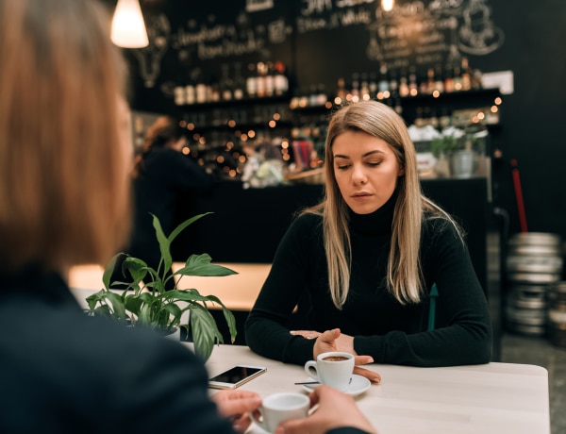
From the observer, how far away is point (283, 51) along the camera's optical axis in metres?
6.51

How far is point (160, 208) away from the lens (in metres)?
3.89

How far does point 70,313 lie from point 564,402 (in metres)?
3.45

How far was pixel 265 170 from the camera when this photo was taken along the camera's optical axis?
12.0ft

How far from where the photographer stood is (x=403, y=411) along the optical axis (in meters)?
1.04

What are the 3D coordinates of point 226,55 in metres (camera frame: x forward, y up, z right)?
(6.88, 2.08, -0.72)

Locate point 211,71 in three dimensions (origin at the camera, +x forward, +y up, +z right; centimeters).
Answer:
(698, 190, -93)

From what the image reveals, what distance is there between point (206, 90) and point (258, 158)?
126 inches

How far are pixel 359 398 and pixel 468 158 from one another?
2202 millimetres

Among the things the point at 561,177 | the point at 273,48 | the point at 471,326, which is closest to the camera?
the point at 471,326

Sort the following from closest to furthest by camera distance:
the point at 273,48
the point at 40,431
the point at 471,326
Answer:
the point at 40,431, the point at 471,326, the point at 273,48

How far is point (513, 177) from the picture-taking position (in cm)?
535

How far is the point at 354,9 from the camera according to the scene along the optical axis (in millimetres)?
6090

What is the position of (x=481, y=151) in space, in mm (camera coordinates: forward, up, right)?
(3109, 381, 1153)

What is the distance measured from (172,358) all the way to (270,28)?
21.6 ft

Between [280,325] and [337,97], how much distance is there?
4.64m

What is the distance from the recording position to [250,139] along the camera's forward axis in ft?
21.6

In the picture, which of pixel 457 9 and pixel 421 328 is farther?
pixel 457 9

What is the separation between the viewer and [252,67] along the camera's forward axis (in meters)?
6.68

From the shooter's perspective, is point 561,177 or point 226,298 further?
point 561,177

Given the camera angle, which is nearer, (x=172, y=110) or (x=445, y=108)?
(x=445, y=108)

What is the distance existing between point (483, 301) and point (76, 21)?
55.4 inches

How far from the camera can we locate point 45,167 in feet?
1.57
